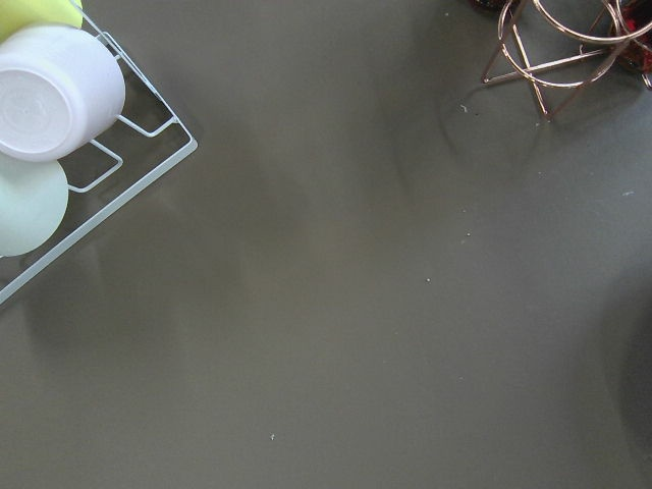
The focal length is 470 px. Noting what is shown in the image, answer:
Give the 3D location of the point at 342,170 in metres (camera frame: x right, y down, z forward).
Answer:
(0.013, -0.063, 0.391)

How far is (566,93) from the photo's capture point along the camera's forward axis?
392 millimetres

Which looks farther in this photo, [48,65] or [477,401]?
[477,401]

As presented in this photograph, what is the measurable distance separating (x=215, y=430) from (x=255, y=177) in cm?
20.4

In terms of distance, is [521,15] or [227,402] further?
[521,15]

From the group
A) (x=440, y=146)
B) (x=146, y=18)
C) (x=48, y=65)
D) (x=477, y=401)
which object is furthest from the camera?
(x=146, y=18)

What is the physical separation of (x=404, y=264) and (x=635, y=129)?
0.219 metres

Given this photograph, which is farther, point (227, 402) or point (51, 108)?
point (227, 402)

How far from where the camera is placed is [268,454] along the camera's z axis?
0.365 m

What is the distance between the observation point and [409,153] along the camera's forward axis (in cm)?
39.1

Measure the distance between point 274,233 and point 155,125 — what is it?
0.453 ft

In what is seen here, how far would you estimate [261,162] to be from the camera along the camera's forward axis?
39.5 centimetres

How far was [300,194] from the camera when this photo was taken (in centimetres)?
39.0

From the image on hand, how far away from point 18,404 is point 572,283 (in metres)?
0.450

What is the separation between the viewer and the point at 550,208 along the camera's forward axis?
380 mm

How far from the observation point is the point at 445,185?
0.386m

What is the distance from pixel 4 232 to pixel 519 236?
360 millimetres

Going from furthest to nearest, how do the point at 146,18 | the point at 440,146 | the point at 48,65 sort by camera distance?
the point at 146,18 > the point at 440,146 > the point at 48,65

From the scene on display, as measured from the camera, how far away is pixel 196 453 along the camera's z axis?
36.7 cm

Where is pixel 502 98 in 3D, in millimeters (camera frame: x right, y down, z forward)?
(146, -124, 394)

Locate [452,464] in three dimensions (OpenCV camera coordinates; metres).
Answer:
(0.095, 0.164, 0.358)

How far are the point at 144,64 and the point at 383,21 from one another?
21.0 cm

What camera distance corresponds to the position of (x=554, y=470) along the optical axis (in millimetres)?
354
